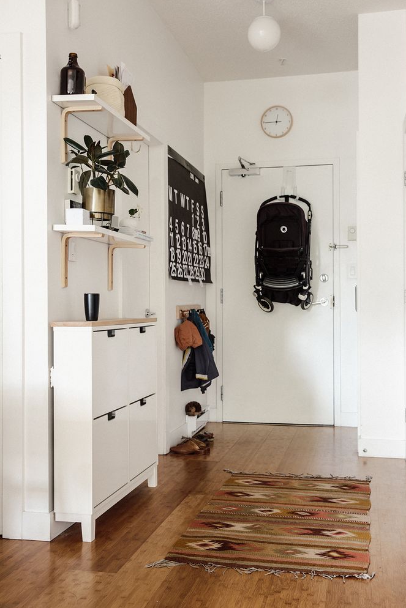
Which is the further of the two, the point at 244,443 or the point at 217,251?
the point at 217,251

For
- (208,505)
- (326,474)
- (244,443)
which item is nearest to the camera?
(208,505)

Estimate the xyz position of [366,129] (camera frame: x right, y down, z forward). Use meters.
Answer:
(1.06, -1.13, 4.25)

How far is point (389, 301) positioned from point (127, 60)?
85.4 inches

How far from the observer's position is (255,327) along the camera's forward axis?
17.9 feet

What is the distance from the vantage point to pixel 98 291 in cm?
327

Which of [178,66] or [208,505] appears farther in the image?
[178,66]

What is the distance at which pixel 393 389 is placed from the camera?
419cm

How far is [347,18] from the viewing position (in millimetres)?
4363

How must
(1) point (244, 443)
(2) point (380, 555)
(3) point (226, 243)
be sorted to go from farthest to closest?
(3) point (226, 243) → (1) point (244, 443) → (2) point (380, 555)

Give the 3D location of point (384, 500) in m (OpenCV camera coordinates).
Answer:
(0.89, 0.96, 3.22)

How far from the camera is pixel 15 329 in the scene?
2702mm

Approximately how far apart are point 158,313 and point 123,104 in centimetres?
152

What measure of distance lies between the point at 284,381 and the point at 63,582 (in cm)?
335

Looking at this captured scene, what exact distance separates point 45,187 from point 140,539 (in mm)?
1487

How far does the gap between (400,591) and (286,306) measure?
3331mm

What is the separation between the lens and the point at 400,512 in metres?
3.02

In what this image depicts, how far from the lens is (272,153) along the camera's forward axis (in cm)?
546

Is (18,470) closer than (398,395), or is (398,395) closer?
(18,470)

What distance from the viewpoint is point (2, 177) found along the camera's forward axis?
2.73 meters

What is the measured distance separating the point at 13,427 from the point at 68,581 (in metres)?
0.71

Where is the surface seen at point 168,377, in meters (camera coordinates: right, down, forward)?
(-0.23, 0.49, 4.36)

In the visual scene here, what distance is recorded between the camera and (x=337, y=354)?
17.3 ft
